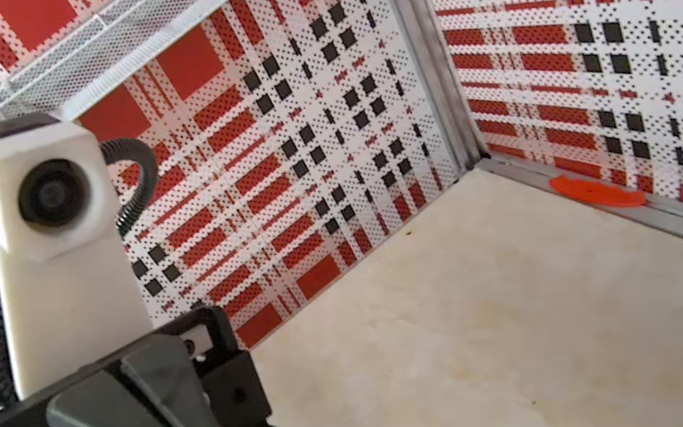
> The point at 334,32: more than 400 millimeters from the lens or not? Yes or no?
yes
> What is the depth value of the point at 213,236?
72.6 centimeters
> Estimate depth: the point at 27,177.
13.9 centimeters
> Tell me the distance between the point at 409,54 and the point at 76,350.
70.2 centimeters
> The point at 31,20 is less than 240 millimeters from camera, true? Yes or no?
no
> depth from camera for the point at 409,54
79.8 centimeters
